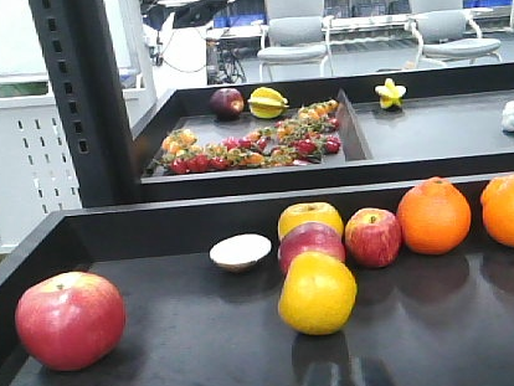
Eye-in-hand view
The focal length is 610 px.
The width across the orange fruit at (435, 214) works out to 3 inches.
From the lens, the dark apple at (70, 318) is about 21 inches away.
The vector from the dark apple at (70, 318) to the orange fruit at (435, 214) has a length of 16 inches.
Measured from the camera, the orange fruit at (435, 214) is 29 inches away.
